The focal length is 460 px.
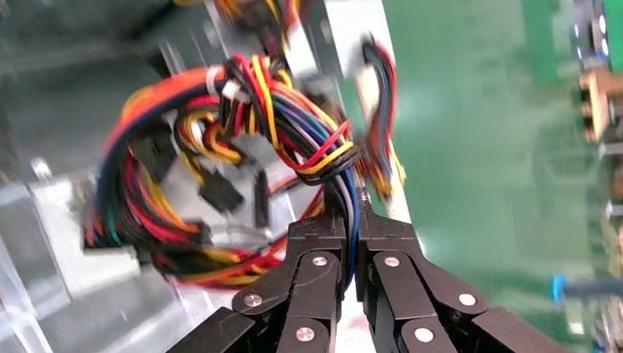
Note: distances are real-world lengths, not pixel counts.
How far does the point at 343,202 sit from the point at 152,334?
0.996ft

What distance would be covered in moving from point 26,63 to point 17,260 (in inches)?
5.14

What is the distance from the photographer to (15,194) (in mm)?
305

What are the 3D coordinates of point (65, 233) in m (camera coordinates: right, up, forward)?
(-0.177, -0.041, 0.330)

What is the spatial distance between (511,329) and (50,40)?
1.024 ft

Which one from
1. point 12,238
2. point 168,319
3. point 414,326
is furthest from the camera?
point 168,319

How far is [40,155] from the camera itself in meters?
0.315

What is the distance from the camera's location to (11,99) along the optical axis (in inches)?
11.70

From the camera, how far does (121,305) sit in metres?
0.363

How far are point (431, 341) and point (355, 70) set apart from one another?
0.335 metres

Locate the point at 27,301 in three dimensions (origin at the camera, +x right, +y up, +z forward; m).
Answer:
(-0.197, -0.087, 0.316)

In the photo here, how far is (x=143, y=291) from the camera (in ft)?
1.232

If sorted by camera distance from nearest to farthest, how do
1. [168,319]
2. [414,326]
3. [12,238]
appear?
[414,326]
[12,238]
[168,319]

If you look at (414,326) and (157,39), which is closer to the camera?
(414,326)

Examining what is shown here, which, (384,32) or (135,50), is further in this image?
(384,32)

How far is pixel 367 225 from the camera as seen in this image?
0.138 metres

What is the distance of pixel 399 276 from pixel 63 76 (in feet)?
0.974

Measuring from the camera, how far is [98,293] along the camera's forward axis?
34.9 cm

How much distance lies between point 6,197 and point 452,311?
0.308 meters

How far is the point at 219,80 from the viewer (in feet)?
0.476

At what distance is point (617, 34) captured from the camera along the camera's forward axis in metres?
4.639

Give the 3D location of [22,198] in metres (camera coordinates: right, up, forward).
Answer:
(-0.193, -0.015, 0.308)

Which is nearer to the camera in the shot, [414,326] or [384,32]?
[414,326]
